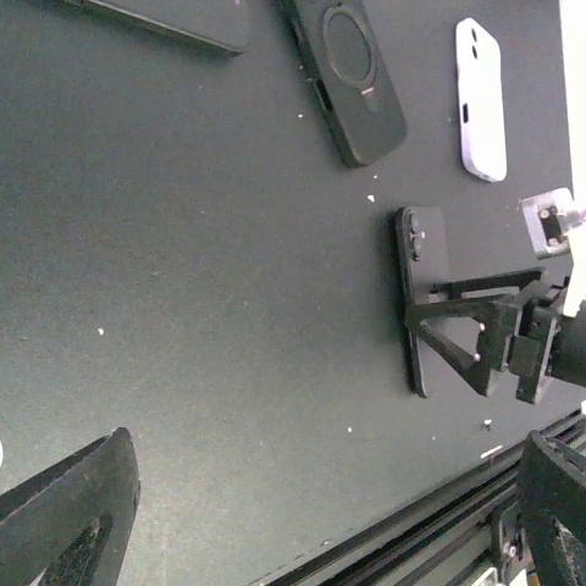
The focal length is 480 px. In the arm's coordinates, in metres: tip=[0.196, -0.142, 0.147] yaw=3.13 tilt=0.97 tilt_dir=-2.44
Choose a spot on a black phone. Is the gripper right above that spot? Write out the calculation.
Black phone: pixel (332, 31)
Where the gripper would land: (68, 406)
Offset right in the picture: about 0.138 m
Offset up in the picture: about 0.229 m
Picture right, in the arm's axes = (cos(yaw), sin(yaw)) = (cos(3.13), sin(3.13)) = (-1.000, 0.012)
Picture up, in the arm's axes = (-sin(yaw), cos(yaw)) = (-0.012, -1.000)
Move = offset right * picture right + offset up * picture up = 0.138 * (-1.000, 0.012) + 0.229 * (-0.012, -1.000) = (-0.141, -0.227) m
New position = tip + move = (0.196, -0.142) + (-0.141, -0.227) = (0.055, -0.369) m
Distance to move = sqrt((-0.141)^2 + (-0.227)^2) = 0.267 m
Lined up (within 0.02 m)? 0.267 >= 0.02, so no
